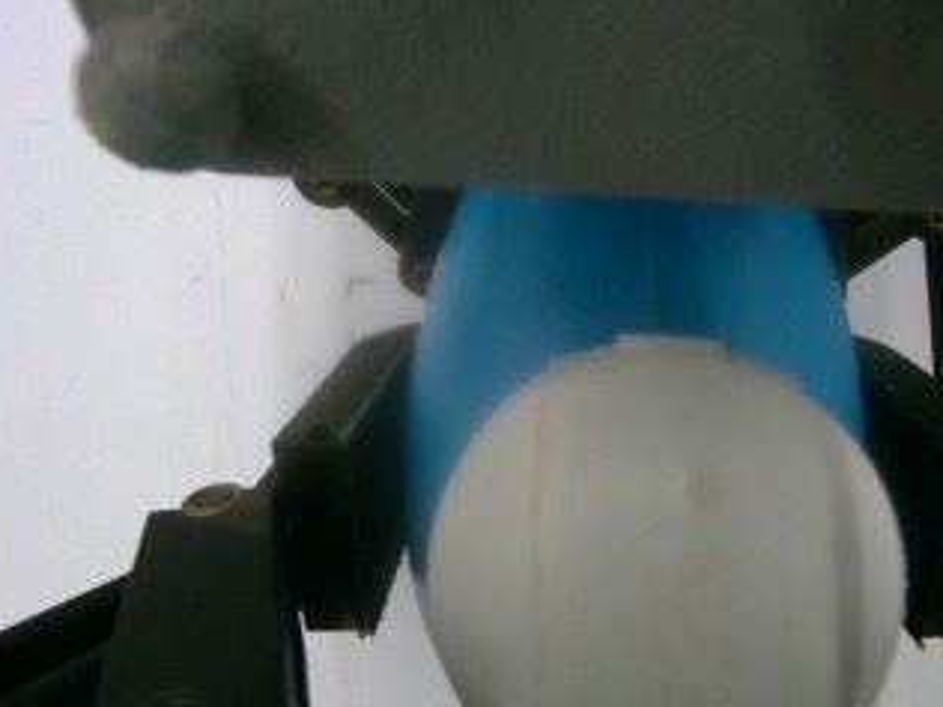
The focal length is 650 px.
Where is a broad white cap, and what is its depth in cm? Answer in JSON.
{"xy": [669, 553], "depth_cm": 5.7}
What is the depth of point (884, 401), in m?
0.086
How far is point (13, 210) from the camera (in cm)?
28.1
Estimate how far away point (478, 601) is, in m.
0.061
